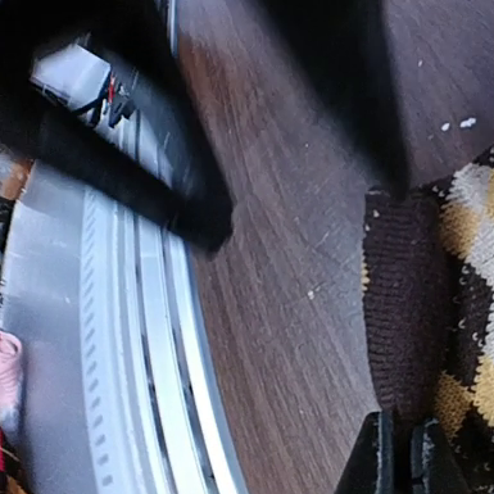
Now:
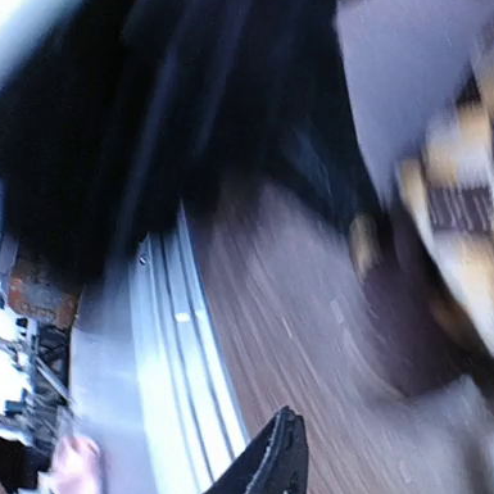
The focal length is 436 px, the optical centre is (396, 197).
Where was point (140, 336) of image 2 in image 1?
[87, 229]
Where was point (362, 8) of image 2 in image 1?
out of view
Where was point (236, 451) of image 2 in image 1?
[201, 421]
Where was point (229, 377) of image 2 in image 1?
[201, 322]
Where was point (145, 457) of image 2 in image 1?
[74, 379]
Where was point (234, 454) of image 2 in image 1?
[196, 423]
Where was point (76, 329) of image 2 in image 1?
[18, 197]
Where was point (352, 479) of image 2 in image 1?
out of view
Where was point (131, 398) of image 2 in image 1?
[66, 301]
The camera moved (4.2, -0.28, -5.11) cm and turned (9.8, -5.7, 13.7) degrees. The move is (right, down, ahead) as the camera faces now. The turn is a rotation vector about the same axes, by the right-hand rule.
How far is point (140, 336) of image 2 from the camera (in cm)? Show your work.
Same point in image 1: (87, 229)
Lens distortion: too large to triangulate
Estimated depth ≈ 32.8 cm
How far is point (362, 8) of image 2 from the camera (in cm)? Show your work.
Same point in image 1: out of view, so can't triangulate
Estimated depth ≈ 22.8 cm
